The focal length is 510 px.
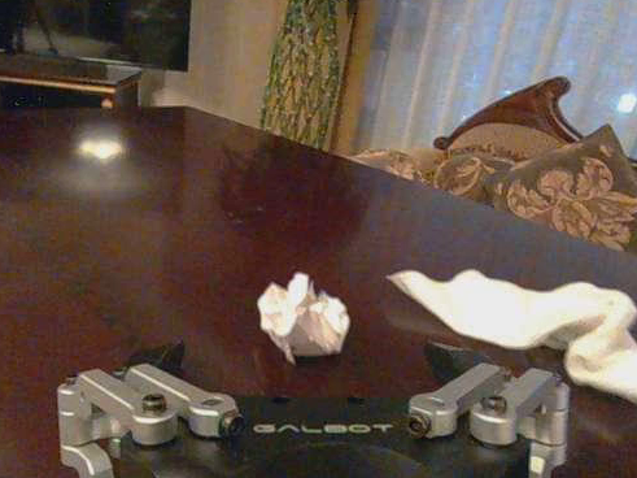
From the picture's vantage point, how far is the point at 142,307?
25.1 cm

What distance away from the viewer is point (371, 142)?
2801 mm

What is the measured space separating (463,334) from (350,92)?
102.51 inches

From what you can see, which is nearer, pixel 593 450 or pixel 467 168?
pixel 593 450

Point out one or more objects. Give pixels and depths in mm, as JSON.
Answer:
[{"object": "tissue", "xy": [533, 316], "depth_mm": 256}, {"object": "wad", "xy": [302, 316], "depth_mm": 212}]

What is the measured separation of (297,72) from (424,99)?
2.416 ft

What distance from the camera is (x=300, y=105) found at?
2231 mm

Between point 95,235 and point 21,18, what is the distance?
7.546 feet

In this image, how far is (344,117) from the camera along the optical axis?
109.71 inches

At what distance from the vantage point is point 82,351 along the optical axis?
212 mm

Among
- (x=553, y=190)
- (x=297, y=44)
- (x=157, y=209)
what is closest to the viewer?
(x=157, y=209)

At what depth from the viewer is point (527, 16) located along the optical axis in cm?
221.8

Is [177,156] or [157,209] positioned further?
[177,156]

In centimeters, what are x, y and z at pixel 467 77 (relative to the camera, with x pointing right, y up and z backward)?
(69.6, 76.1, -242.6)

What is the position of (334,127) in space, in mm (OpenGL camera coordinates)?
(81, 615, -2813)

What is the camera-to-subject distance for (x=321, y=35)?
80.97 inches

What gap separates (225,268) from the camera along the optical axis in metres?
0.303

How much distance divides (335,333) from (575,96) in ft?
7.558
